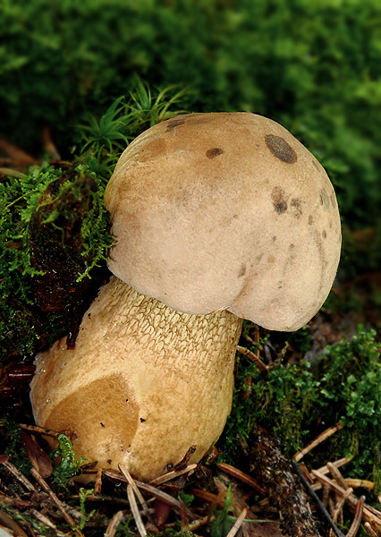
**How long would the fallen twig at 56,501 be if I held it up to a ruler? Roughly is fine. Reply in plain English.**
The longest measurement of the fallen twig at 56,501 is around 19 millimetres.

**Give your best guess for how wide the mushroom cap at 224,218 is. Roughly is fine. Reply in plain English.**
The mushroom cap at 224,218 measures 52 millimetres across.

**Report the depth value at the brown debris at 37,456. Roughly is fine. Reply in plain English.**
From where the picture was taken, the brown debris at 37,456 is about 170 millimetres away.

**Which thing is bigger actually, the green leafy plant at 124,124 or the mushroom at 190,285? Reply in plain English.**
Of the green leafy plant at 124,124 and the mushroom at 190,285, the bigger one in real life is the mushroom.

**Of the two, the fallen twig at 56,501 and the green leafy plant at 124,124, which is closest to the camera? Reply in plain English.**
Of the fallen twig at 56,501 and the green leafy plant at 124,124, the camera is closer to the fallen twig.

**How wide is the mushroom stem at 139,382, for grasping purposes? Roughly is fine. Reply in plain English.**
Width-wise, the mushroom stem at 139,382 comes in at 48 millimetres.

